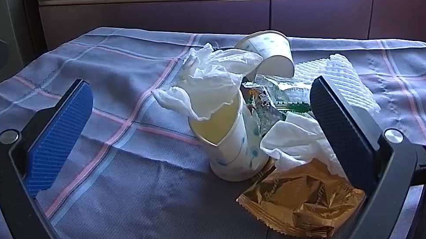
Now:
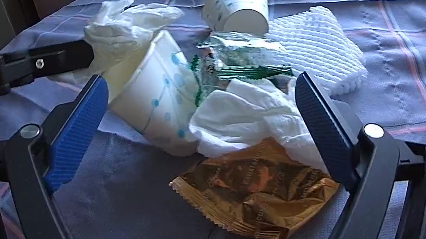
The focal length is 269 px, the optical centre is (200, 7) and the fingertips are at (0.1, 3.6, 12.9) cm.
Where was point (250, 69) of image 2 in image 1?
[296, 104]
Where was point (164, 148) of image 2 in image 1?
[222, 174]
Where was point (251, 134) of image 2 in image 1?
[307, 153]
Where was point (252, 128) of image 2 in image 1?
[308, 149]
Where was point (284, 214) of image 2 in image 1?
[328, 217]
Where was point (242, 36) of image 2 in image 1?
[283, 79]
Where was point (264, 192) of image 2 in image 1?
[310, 202]
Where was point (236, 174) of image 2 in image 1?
[287, 189]
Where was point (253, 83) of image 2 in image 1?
[303, 115]
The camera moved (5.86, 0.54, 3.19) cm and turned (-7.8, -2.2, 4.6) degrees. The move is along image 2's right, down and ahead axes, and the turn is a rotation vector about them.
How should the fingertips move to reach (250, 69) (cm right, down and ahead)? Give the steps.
In image 1: (296, 104)
Lens distortion: too large to triangulate
Depth by eye ≈ 17.7 cm
Right of the camera ≈ 3.4 cm
Down from the camera ≈ 4.2 cm
Offset = (right, down, depth) − fingertips = (3.4, 4.2, 17.7) − (0.1, 3.6, 12.9) = (3.3, 0.6, 4.8) cm
Would the fingertips close on that exact spot? no
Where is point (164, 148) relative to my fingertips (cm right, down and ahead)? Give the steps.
In image 1: (222, 174)
Lens distortion: too large to triangulate
Depth by eye ≈ 15.9 cm
Right of the camera ≈ -2.4 cm
Down from the camera ≈ 9.3 cm
Offset = (right, down, depth) − fingertips = (-2.4, 9.3, 15.9) − (0.1, 3.6, 12.9) = (-2.5, 5.7, 3.0) cm
Would the fingertips close on that exact spot? no
